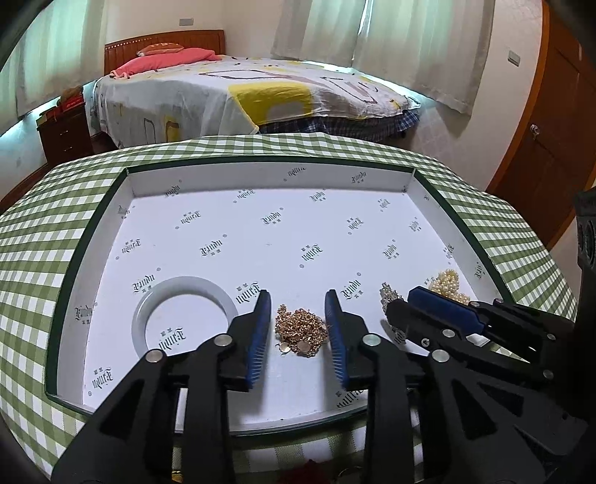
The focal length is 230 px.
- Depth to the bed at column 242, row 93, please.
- 13.5 inches.
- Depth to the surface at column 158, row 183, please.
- 7.7 inches.
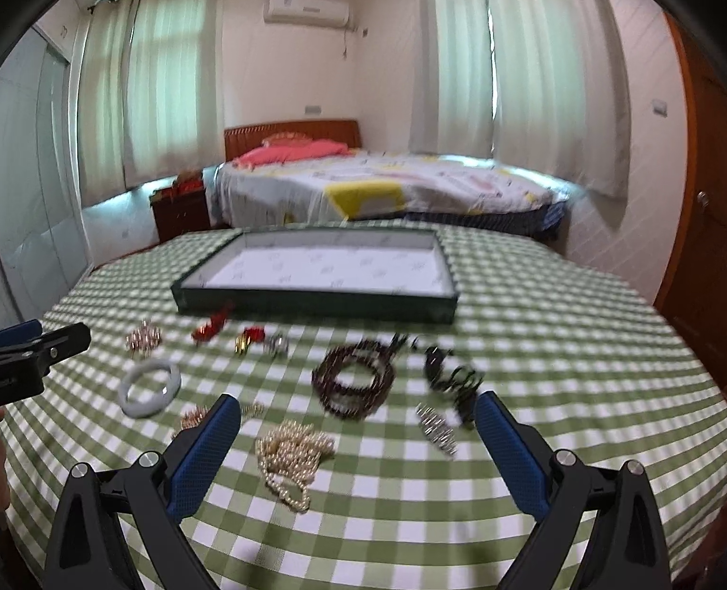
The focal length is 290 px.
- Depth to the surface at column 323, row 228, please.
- 18.7 inches.
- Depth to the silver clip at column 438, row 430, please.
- 7.2 inches.
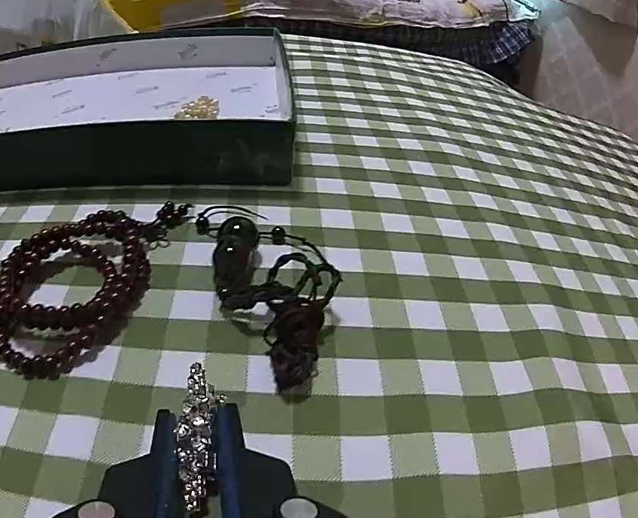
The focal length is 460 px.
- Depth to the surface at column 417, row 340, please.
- 6.4 inches.
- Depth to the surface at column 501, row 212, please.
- 9.6 inches.
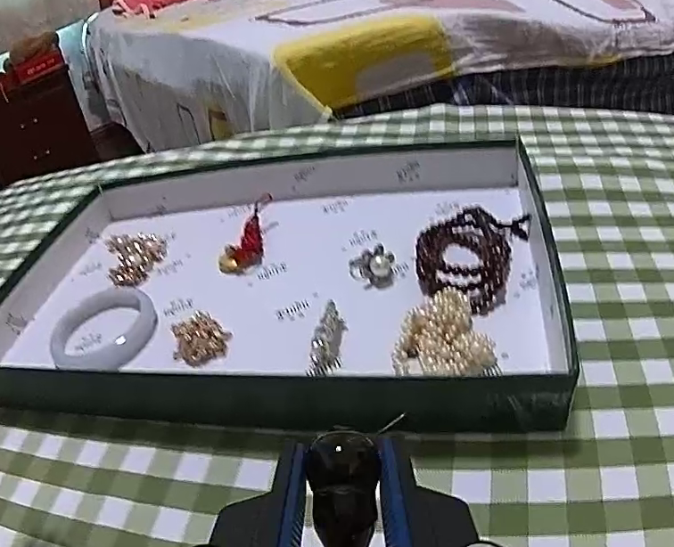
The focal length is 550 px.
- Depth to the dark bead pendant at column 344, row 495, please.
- 4.1 inches.
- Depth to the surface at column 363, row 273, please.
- 12.0 inches.
